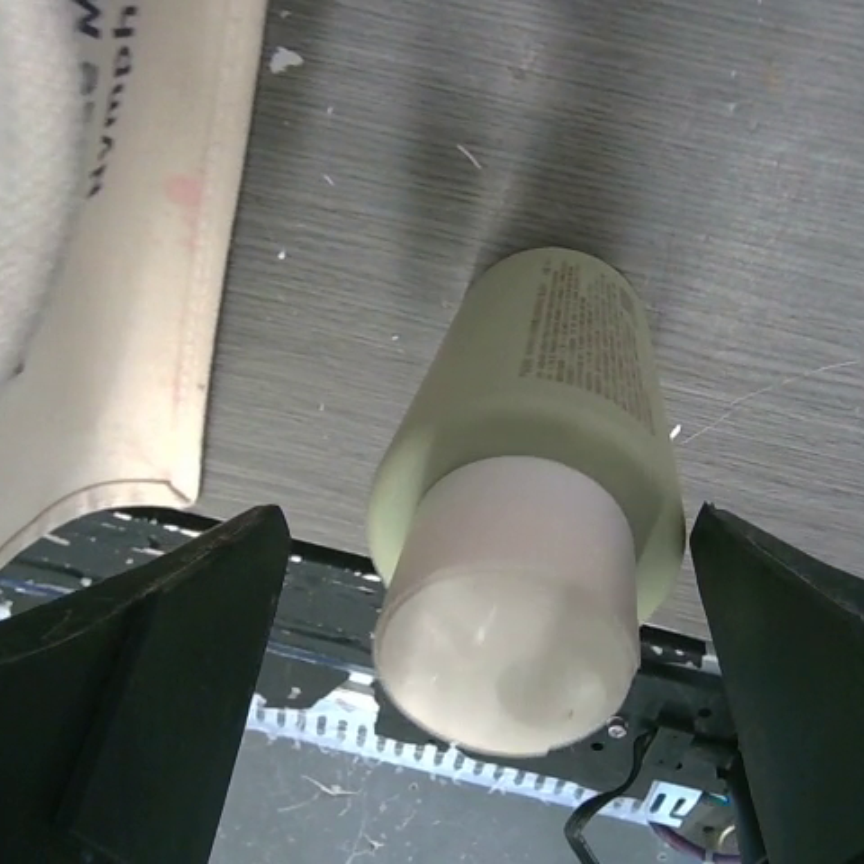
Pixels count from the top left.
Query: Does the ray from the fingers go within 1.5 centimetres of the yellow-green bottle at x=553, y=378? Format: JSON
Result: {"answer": false}
